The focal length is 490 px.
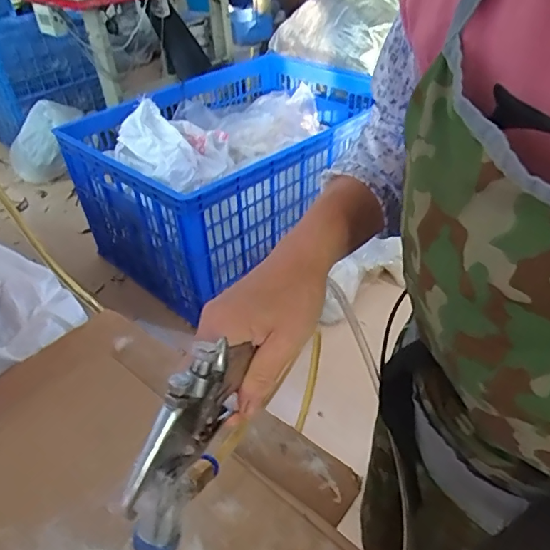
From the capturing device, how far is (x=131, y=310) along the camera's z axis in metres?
1.67

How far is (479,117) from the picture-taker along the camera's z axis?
8.25 inches

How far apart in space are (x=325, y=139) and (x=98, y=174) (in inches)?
28.68

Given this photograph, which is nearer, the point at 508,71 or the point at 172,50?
the point at 508,71

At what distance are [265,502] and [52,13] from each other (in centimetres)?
239.7

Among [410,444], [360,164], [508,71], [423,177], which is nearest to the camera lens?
[508,71]

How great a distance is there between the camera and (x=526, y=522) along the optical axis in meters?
0.33

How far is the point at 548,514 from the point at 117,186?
1411 mm

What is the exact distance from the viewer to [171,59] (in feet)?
7.87

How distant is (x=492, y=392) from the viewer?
0.849 ft

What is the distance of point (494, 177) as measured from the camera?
20.8 cm

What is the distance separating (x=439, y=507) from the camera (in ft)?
1.52

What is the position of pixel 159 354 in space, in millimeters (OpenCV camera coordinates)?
(-134, 92, 575)

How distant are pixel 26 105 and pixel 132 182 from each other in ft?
4.43

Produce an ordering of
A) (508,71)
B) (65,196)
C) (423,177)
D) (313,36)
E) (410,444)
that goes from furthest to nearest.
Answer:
(65,196) > (313,36) > (410,444) > (423,177) > (508,71)

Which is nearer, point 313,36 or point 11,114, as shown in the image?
point 313,36

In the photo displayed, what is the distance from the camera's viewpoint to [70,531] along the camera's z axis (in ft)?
1.24

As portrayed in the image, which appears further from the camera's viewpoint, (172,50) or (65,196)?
(172,50)

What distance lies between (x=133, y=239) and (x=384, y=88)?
4.323 ft

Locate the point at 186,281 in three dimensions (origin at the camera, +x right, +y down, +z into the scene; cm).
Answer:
(-26.7, 2.0, 148.9)

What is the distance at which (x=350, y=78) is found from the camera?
180.3 centimetres

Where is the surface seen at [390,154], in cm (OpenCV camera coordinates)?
(8.9, -9.3, 38.0)

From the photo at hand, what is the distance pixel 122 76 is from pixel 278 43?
76.0 centimetres
